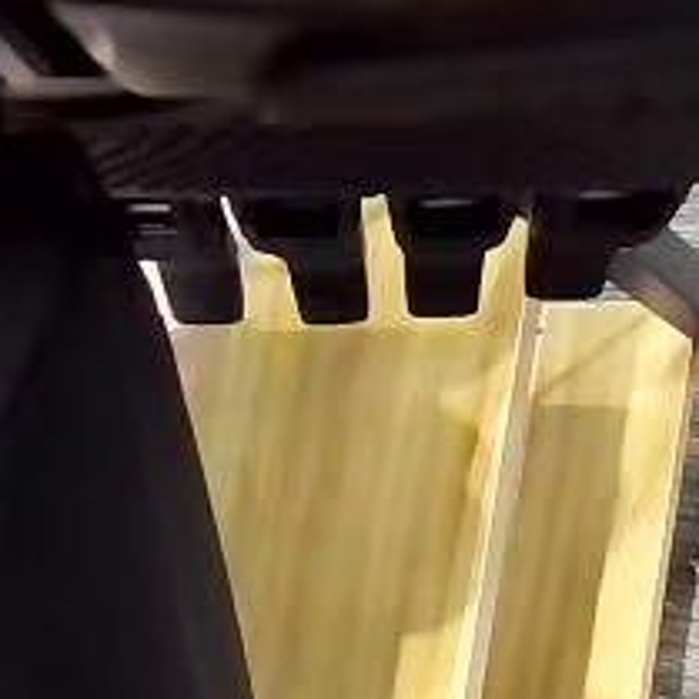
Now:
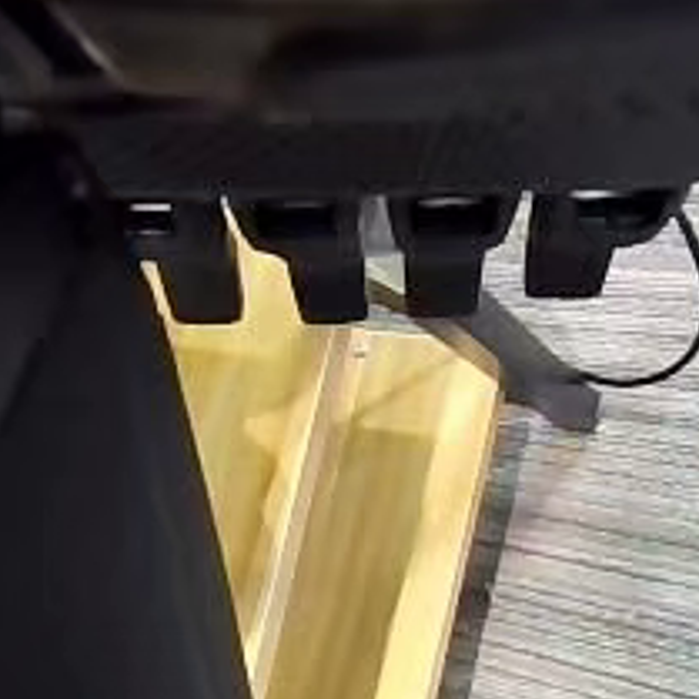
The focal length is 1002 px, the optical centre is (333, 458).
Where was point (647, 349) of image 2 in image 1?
out of view
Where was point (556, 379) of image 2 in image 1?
out of view
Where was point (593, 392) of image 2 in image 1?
out of view
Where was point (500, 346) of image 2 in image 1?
out of view
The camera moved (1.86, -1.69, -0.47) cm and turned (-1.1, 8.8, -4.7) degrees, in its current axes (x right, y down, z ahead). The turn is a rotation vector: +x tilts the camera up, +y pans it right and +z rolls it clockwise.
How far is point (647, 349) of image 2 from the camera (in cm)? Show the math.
Same point in image 1: out of view, so can't triangulate
Estimated depth ≈ 59.7 cm
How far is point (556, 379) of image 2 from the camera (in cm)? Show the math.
Same point in image 1: out of view, so can't triangulate
Estimated depth ≈ 54.5 cm
